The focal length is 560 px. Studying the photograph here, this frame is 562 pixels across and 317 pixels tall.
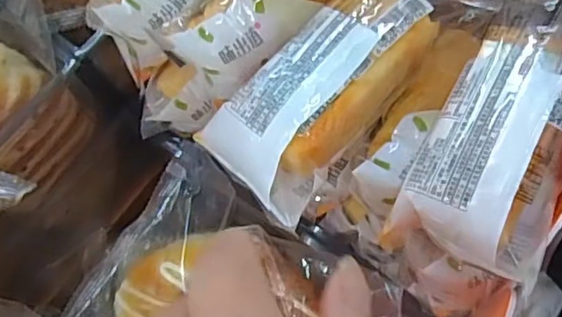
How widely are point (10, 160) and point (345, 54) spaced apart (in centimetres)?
19.2

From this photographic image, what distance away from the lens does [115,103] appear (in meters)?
0.358

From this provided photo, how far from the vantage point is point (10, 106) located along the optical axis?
29.9 centimetres

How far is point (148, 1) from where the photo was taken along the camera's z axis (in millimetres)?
265

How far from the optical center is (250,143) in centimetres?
25.1

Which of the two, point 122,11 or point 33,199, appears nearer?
point 122,11

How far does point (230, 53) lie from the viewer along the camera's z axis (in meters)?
0.259

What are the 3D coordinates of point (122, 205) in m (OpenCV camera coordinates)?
(-0.109, 0.032, 0.409)

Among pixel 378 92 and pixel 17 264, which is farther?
pixel 17 264

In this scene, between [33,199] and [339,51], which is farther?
[33,199]

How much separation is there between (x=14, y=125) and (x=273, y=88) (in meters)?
0.146

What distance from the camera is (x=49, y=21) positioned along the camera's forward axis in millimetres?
302

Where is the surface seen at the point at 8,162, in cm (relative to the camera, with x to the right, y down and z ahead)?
(-14.3, 0.1, 31.5)

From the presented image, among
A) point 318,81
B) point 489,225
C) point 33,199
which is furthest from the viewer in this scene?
point 33,199

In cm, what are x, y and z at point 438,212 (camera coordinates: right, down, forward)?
(6.5, 2.2, 22.7)

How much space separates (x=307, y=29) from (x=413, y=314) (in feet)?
0.555

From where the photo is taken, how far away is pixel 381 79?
0.832 feet

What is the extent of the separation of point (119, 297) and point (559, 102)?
10.35 inches

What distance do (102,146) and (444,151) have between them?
0.230 meters

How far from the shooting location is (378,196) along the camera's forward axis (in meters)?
0.257

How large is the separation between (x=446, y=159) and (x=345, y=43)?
66mm

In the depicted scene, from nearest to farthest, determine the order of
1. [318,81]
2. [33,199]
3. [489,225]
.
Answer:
1. [489,225]
2. [318,81]
3. [33,199]

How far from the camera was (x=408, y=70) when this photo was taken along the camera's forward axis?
0.853 feet
